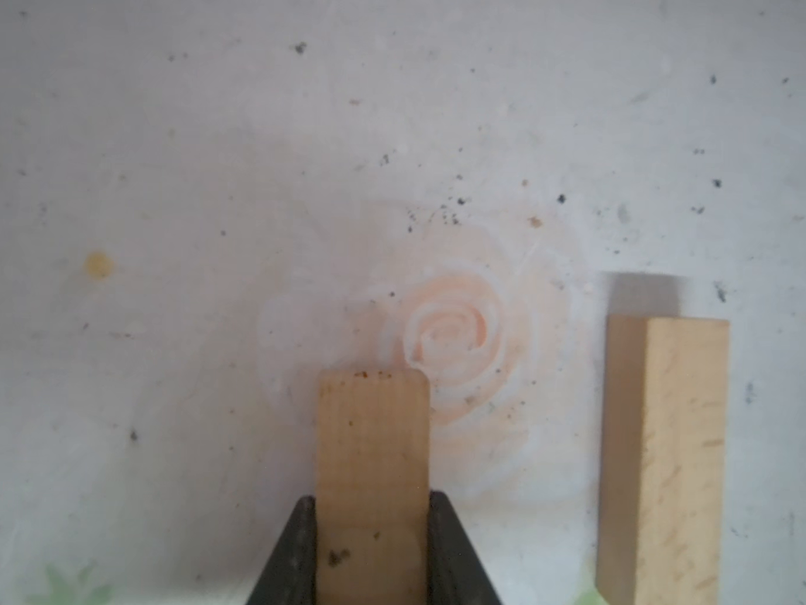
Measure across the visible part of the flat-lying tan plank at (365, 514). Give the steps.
Actual span ≈ 2.3 cm
Edges: (316, 514), (426, 514)
Apparent span = 426 - 316 = 110 px
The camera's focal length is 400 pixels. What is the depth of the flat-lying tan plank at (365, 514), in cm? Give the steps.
Depth = focal length * actual span / apparent span = 400 * 2.3 / 110 = 8.4 cm
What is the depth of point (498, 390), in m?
0.108
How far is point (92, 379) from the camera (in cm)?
9.3
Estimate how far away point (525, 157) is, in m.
0.109
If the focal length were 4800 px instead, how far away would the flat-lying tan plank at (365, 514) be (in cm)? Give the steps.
Depth = focal length * actual span / apparent span = 4800 * 2.3 / 110 = 100.4 cm
